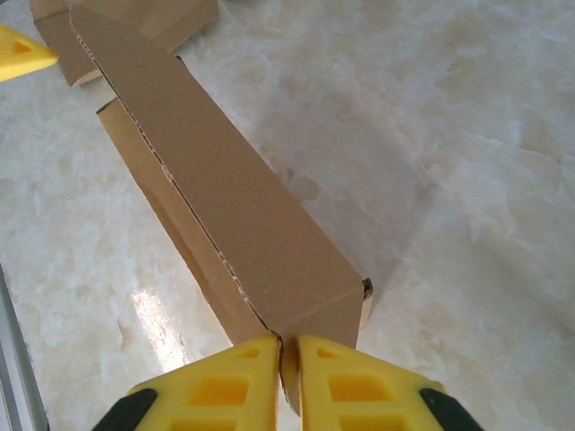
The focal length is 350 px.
(1) Depth to the box located at 225,197, please. Report lengths in inches.
Solution: 4.7 in
(2) How far into the scene is point 62,359, counting from the camera, in inches?
Solution: 11.7 in
(3) what's the real distance point 146,247 to the box located at 225,197
Report lengths in inches.
Solution: 9.0 in
(4) Tell me how far into the scene point 444,48 sits, measured from the camera. Report lengths in inches.
Solution: 12.9 in
(5) depth from camera for point 390,329
Report lengths in inches.
Solution: 10.1 in
